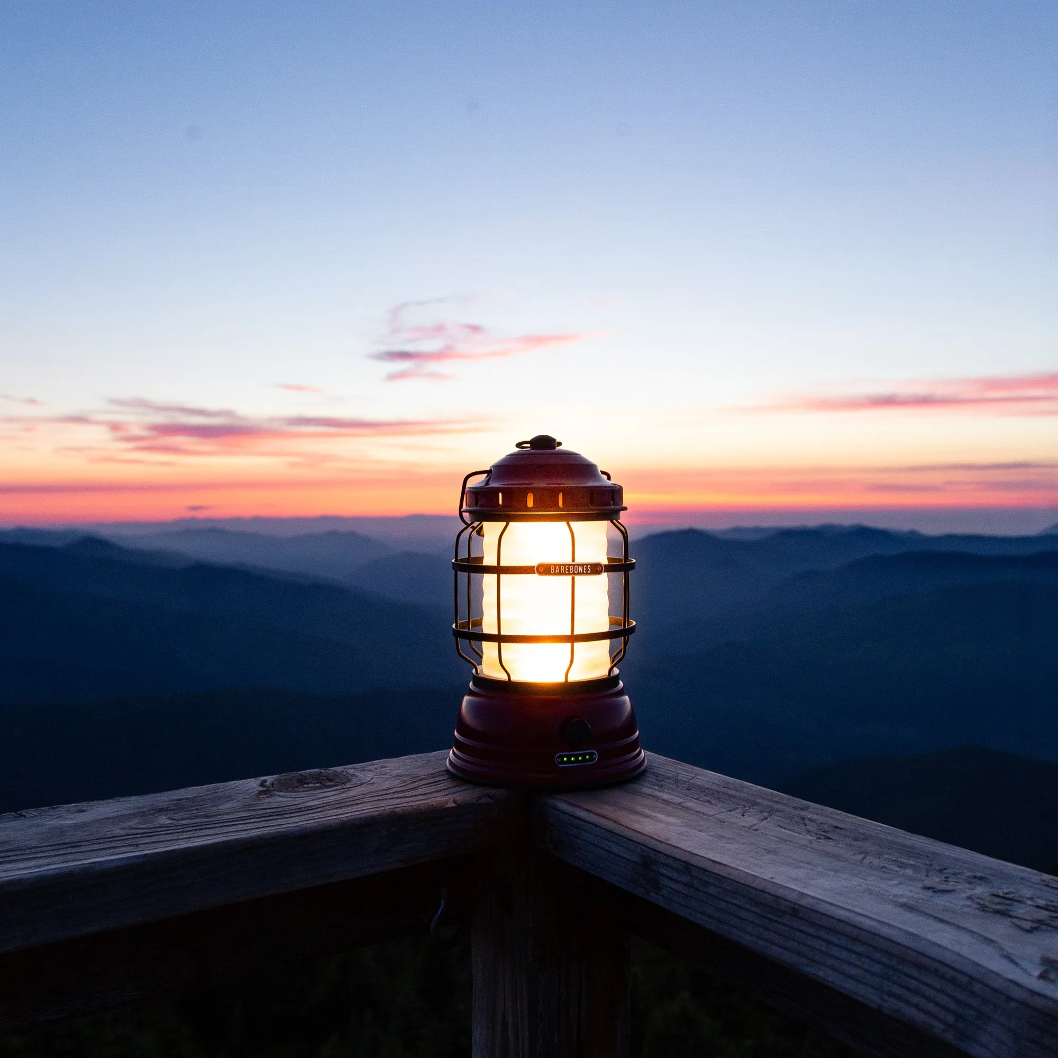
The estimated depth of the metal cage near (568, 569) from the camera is 84.2 centimeters.
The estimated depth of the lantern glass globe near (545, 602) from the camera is 87.3 centimeters.
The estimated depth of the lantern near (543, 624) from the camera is 86.8 centimeters.
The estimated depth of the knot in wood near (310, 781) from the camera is 81.9 centimeters.
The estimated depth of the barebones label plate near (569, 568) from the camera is 84.2 centimeters.
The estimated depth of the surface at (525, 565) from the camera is 85.7 centimeters.
